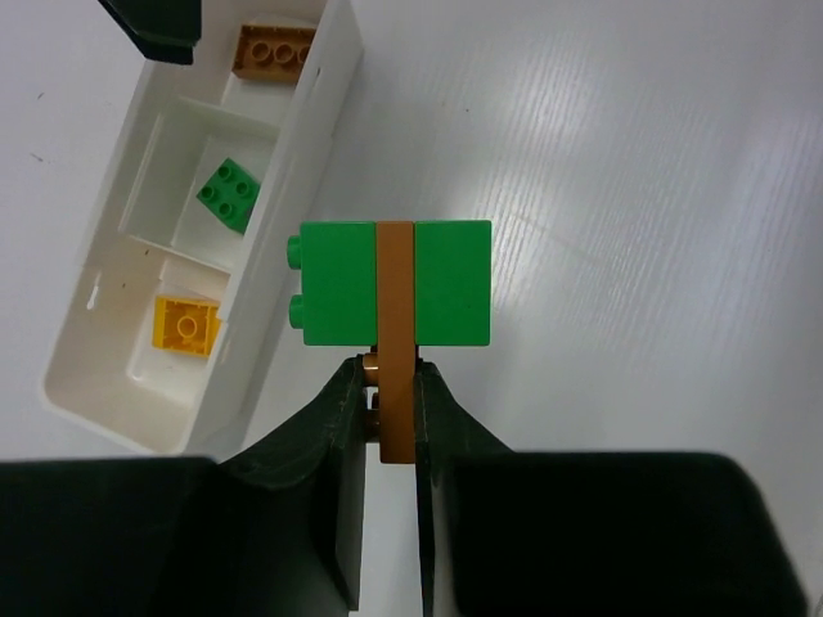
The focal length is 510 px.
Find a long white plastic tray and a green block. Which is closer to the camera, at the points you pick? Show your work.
Long white plastic tray: pixel (156, 243), depth ≈ 29.1 cm
Green block: pixel (453, 250), depth ≈ 12.2 cm
Comparison: 12.2 < 29.1
Closer to the camera: green block
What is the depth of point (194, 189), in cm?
32.6
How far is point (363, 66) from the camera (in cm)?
31.2
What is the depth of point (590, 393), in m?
0.275
